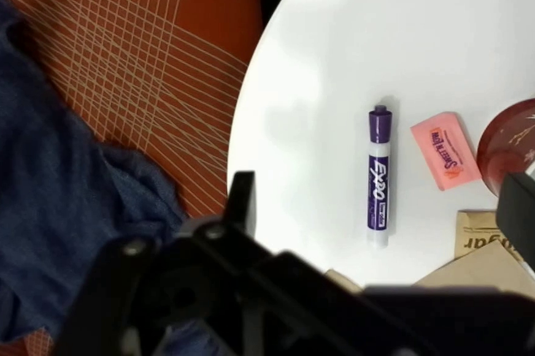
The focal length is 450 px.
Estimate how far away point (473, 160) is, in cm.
35.9
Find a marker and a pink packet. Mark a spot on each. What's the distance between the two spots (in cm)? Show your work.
Marker: at (378, 114), depth ≈ 34.6 cm
Pink packet: at (438, 134), depth ≈ 35.6 cm
Difference across the image ≈ 5.2 cm
Depth difference = 35.6 - 34.6 = 1.0 cm
Total distance = sqrt(difference across the image^2 + depth difference^2) = sqrt(5.2^2 + 1.0^2) = 5.3 cm
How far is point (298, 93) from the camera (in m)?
0.354
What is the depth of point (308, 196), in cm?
38.7
